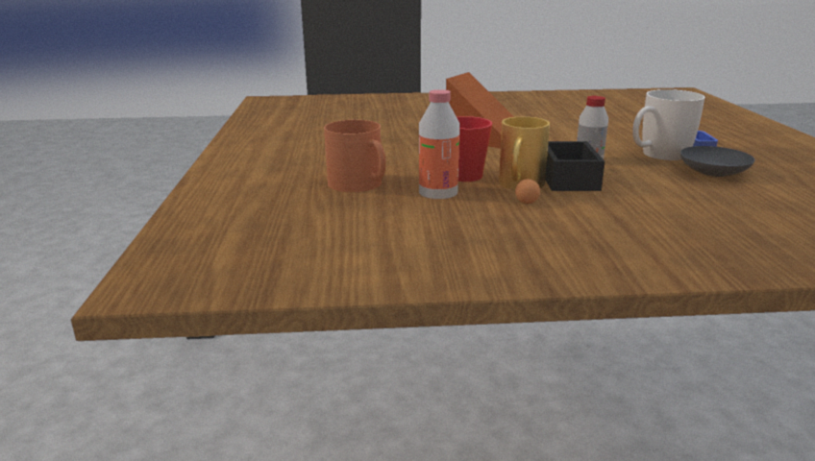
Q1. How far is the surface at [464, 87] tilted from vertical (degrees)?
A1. 53 deg

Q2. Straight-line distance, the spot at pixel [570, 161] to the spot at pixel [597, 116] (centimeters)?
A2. 15.5 centimeters

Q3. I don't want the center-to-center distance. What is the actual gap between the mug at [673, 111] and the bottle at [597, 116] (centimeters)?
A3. 4.6 centimeters

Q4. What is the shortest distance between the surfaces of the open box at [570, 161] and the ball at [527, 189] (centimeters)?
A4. 5.0 centimeters

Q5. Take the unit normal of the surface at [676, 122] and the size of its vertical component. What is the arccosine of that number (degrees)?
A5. 88 deg

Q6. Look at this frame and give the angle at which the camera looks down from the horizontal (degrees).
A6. 24 deg

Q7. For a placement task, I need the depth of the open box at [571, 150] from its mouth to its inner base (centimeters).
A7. 4.0 centimeters

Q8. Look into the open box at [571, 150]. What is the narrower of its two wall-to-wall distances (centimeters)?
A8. 6.1 centimeters

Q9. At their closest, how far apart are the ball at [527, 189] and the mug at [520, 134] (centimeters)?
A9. 1.4 centimeters

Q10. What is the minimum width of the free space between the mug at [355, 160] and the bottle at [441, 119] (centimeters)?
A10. 5.0 centimeters

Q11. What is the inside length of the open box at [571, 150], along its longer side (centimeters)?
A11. 9.5 centimeters

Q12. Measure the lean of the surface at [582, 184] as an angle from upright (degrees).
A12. 0 deg

